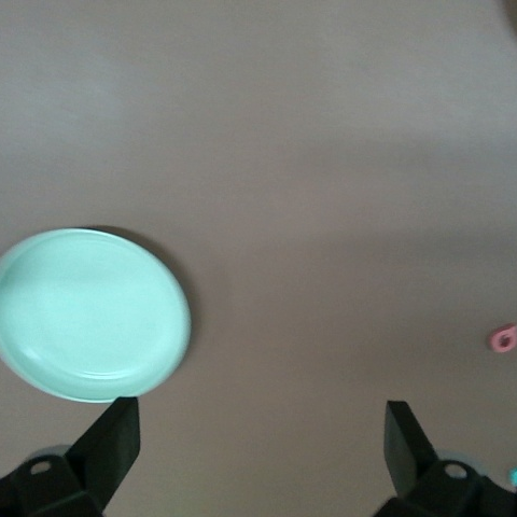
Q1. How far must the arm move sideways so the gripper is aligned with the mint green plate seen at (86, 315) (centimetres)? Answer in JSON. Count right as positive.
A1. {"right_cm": -21.3}

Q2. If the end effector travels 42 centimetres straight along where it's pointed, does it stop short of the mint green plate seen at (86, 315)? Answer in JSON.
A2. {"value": false}

